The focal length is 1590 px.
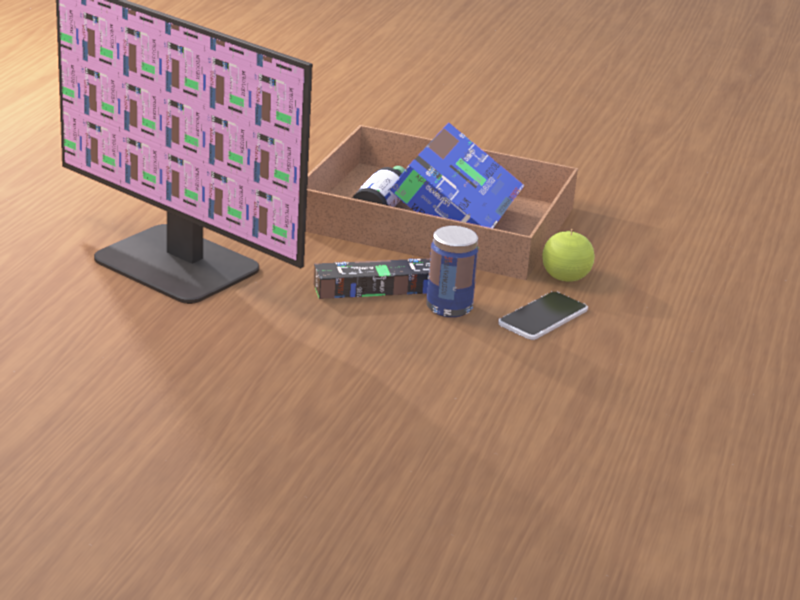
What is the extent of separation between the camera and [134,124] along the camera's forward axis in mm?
2412

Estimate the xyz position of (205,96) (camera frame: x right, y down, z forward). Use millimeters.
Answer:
(-281, -294, 2296)

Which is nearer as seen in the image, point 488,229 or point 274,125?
point 274,125

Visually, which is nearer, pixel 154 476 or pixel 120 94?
pixel 154 476

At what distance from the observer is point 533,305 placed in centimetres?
241.6

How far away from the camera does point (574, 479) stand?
2.03 metres

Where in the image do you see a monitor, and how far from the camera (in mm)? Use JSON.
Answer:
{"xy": [186, 141], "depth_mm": 2354}

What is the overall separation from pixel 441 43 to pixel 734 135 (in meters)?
0.71

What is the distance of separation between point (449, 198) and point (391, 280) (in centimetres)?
19.2

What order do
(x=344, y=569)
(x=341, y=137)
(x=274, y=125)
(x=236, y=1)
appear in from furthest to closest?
1. (x=236, y=1)
2. (x=341, y=137)
3. (x=274, y=125)
4. (x=344, y=569)

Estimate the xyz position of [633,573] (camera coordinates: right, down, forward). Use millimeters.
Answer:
(274, 321, 1867)

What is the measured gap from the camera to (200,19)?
3498mm

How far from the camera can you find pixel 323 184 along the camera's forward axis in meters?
2.70

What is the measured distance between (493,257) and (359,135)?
44.7cm

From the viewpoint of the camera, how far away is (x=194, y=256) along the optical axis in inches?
96.69

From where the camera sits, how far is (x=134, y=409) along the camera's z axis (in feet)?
6.90

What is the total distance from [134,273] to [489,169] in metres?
0.63

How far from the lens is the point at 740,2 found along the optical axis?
387.3 centimetres
